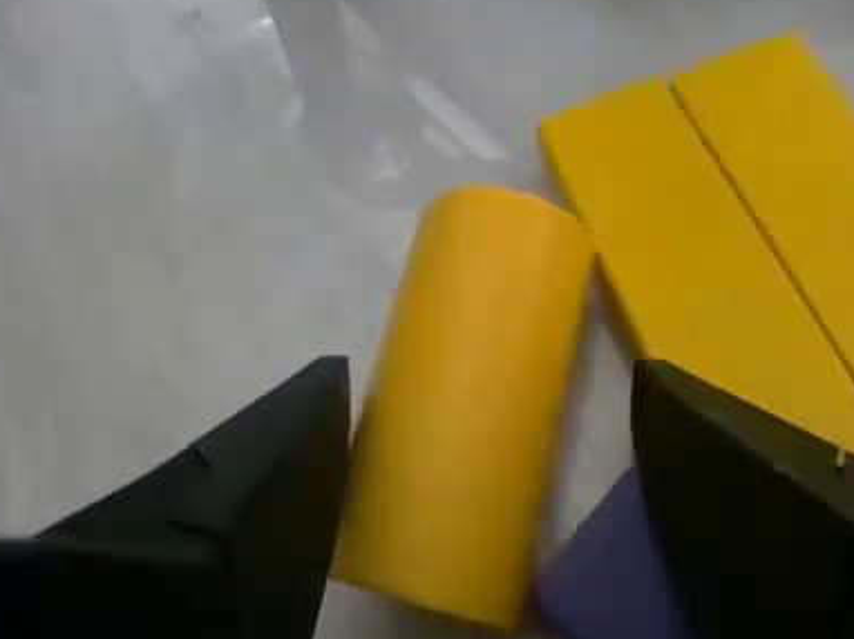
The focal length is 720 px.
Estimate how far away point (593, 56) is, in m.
0.158
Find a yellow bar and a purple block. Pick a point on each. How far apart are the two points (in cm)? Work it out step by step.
Yellow bar: at (718, 318), depth ≈ 10.9 cm
Purple block: at (609, 606), depth ≈ 9.3 cm
Difference in the image plane ≈ 4.2 cm
Depth difference = 10.9 − 9.3 = 1.6 cm
Distance = √(difference in the image plane² + depth difference²) = √(4.2² + 1.6²) = 4.5 cm
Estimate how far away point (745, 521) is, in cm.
8.2
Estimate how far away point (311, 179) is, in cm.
16.3
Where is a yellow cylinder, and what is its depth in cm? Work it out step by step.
Pixel: (457, 439)
Edge pixels: (422, 604), (509, 191)
Span in the image = √((509 − 422)² + (604 − 191)²) = 422 px
Real span ≈ 5.9 cm
Distance from the camera = focal length × real span / span in the image = 720 × 5.9 / 422 = 10.1 cm
